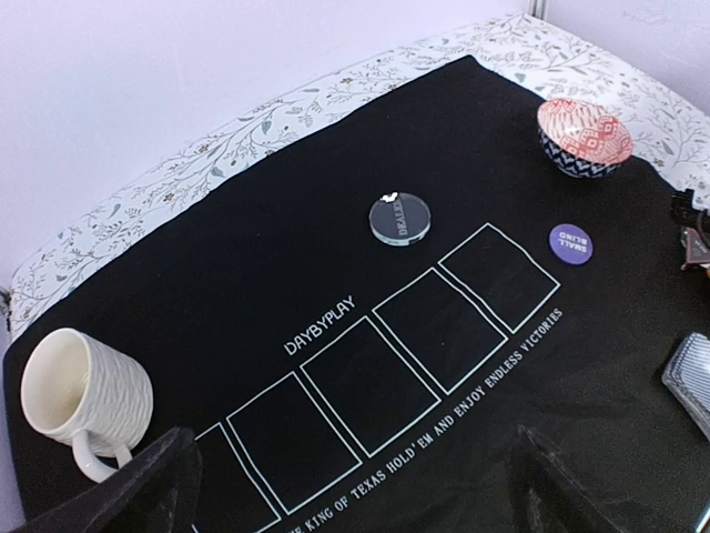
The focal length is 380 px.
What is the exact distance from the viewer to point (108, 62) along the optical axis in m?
0.350

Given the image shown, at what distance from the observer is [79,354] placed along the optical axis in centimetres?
26.8

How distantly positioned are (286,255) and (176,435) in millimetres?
286

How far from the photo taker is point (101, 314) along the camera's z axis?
0.355m

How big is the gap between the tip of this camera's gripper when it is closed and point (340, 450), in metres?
0.190

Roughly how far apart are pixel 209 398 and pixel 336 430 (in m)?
0.114

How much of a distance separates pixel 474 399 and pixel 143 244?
38.6 cm

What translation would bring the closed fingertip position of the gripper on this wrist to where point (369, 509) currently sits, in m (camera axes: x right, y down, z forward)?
(0.013, 0.127, 0.139)

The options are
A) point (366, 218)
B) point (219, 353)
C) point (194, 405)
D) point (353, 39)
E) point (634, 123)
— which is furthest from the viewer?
point (353, 39)

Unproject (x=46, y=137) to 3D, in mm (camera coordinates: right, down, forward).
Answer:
(-387, -157, 353)

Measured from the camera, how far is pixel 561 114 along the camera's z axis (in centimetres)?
38.7

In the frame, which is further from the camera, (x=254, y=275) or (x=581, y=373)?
(x=254, y=275)

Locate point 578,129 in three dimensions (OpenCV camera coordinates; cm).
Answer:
(28.1, -16.3, 39.0)

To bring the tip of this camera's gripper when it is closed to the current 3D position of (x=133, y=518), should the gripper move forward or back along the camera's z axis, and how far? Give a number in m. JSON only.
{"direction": "back", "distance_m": 0.036}

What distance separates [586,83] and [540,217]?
0.333 meters

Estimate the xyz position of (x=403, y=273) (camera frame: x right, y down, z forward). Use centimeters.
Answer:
(4.7, 1.1, 33.8)

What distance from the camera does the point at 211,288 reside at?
0.355m

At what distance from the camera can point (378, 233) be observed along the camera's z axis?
359mm

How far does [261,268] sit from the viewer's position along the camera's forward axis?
0.360 m

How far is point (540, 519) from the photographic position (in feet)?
0.243

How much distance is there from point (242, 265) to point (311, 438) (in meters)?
0.180

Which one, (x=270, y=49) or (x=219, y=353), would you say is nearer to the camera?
(x=219, y=353)

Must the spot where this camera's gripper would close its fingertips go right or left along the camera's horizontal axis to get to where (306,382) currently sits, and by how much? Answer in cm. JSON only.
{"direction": "left", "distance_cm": 3.6}

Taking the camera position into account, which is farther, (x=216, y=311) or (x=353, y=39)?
(x=353, y=39)

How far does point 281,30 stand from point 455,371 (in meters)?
0.481

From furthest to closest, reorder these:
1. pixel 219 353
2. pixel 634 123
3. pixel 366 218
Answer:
pixel 634 123, pixel 366 218, pixel 219 353

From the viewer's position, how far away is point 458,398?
0.271m
